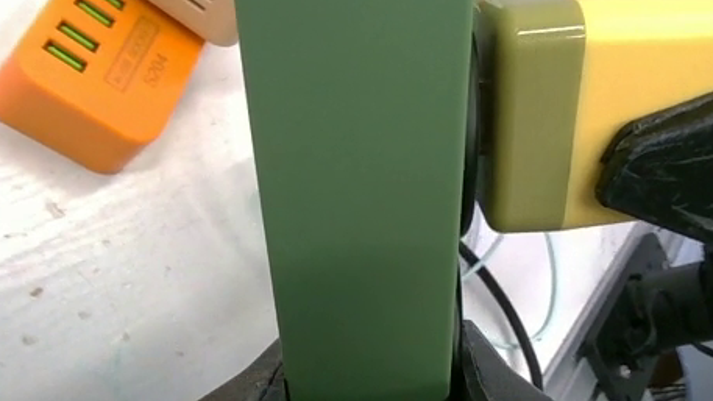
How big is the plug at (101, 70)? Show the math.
Real size ~ 6.1 cm
Opposite edges: (46, 144), (150, 6)
Size in pixels = sqrt((150 - 46)**2 + (144 - 6)**2) = 173 px
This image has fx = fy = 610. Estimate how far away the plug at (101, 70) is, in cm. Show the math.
Depth = focal length * real size / size in pixels = 610 * 6.1 / 173 = 21.5 cm
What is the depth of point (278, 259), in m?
0.087
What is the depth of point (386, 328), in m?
0.096
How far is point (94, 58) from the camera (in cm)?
19.8
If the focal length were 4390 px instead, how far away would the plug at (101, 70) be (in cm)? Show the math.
Depth = focal length * real size / size in pixels = 4390 * 6.1 / 173 = 154.8 cm
